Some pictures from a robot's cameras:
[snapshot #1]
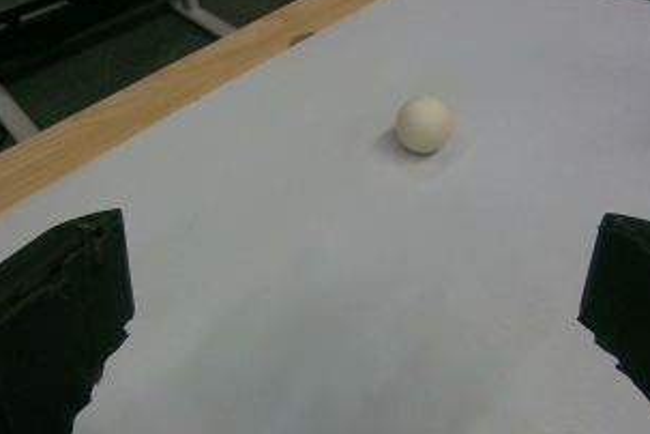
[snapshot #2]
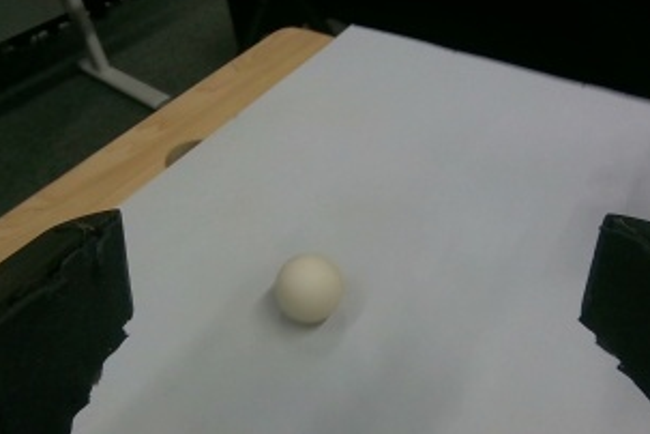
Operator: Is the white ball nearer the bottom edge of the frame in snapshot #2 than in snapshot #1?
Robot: yes
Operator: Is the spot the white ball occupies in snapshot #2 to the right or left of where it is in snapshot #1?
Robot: left
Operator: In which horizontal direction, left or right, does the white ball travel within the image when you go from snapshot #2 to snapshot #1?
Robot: right
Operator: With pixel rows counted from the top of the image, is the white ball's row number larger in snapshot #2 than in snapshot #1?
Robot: yes
